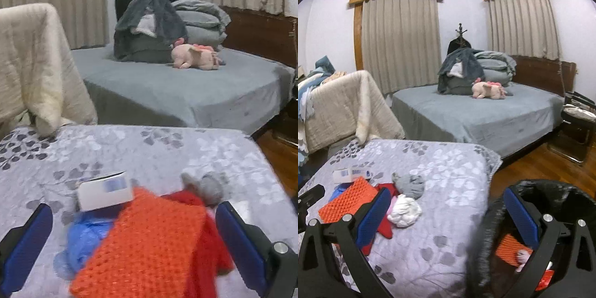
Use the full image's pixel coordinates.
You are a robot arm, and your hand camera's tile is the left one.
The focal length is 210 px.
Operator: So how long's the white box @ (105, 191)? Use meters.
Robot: About 0.06 m.
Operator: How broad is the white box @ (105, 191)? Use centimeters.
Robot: About 3 cm.
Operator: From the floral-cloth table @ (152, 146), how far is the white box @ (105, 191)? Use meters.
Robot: About 0.21 m.
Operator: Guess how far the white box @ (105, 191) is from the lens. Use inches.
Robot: About 8 in.
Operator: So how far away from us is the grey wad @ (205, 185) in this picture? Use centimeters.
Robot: About 26 cm.
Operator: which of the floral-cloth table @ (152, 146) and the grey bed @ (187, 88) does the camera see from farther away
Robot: The grey bed.
